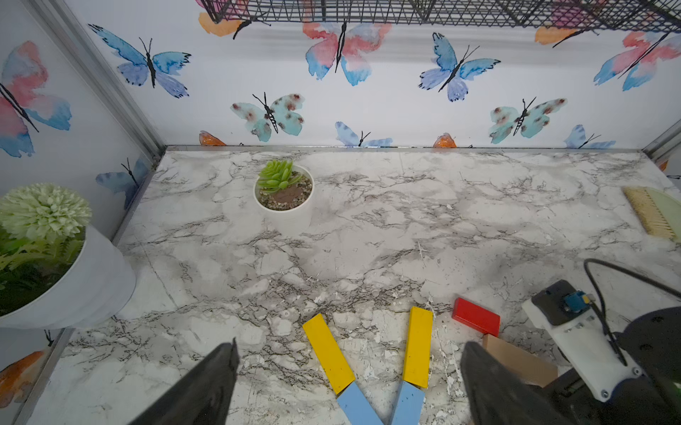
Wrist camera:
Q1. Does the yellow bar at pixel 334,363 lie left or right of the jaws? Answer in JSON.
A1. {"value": "left"}

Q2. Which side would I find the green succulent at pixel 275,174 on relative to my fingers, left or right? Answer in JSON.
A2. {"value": "left"}

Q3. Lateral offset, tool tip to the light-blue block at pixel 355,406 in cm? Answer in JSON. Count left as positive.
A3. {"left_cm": -1.4}

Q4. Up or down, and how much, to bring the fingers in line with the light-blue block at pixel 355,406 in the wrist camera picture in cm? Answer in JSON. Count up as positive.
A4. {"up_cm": -23.3}

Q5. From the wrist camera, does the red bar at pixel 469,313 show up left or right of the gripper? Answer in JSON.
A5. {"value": "right"}

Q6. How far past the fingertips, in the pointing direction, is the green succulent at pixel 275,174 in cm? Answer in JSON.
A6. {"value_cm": 26.7}

